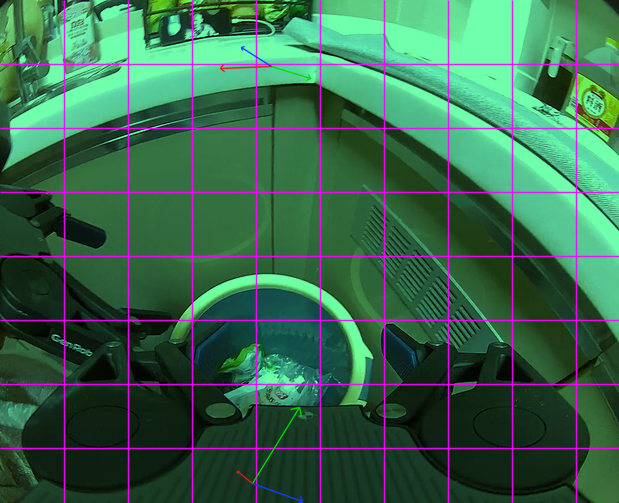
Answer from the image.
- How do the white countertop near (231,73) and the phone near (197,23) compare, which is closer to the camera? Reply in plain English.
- Of the white countertop near (231,73) and the phone near (197,23), the camera is closer to the white countertop.
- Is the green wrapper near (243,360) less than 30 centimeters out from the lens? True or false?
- False.
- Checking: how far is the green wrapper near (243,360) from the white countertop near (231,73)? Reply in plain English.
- Taking depth into account, the green wrapper near (243,360) and the white countertop near (231,73) are 47.5 centimeters apart.
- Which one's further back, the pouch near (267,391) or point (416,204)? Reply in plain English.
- Comparing the pouch near (267,391) with point (416,204), the object at greater depth is the pouch near (267,391).
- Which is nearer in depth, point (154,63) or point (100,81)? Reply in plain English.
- In this photo, of point (154,63) and point (100,81), the one closer to the camera is point (100,81).
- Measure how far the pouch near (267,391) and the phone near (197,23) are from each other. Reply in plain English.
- A straight line from the pouch near (267,391) to the phone near (197,23) would be 79.6 centimeters long.
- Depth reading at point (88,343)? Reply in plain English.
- Point (88,343) sits 9.6 centimeters from the camera.
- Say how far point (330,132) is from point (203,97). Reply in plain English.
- The actual distance between point (330,132) and point (203,97) is close to 16.7 centimeters.
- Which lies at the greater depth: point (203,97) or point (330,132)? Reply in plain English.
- When point (203,97) and point (330,132) are compared by camera distance, the farther is point (330,132).
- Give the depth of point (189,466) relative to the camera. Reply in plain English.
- Point (189,466) is at a depth of 3.8 centimeters.
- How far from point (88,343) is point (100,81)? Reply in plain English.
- Point (100,81) and point (88,343) are 32.7 centimeters apart.
